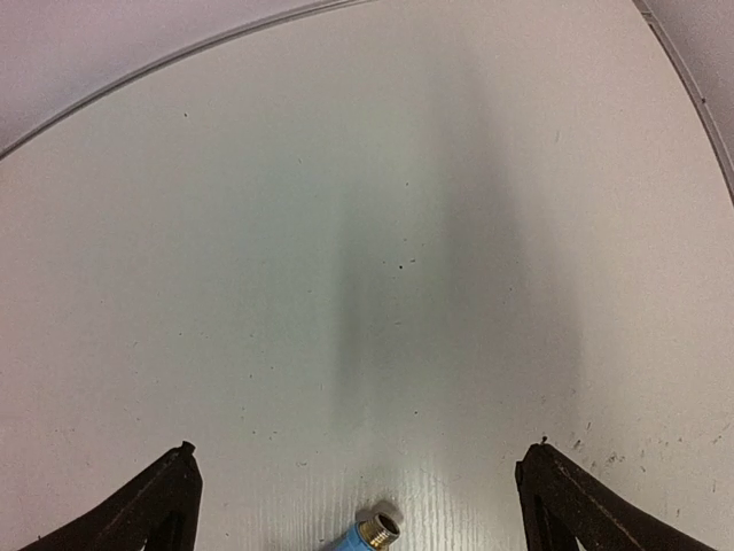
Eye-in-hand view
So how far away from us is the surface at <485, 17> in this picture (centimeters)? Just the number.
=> 29.4
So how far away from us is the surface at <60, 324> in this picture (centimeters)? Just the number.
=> 32.8
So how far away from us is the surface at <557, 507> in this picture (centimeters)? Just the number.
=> 7.4
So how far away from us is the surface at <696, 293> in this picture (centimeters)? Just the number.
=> 19.5
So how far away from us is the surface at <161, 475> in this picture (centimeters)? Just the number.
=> 7.4
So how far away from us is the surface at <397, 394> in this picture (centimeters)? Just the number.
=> 23.2
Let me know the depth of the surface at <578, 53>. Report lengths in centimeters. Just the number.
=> 26.1
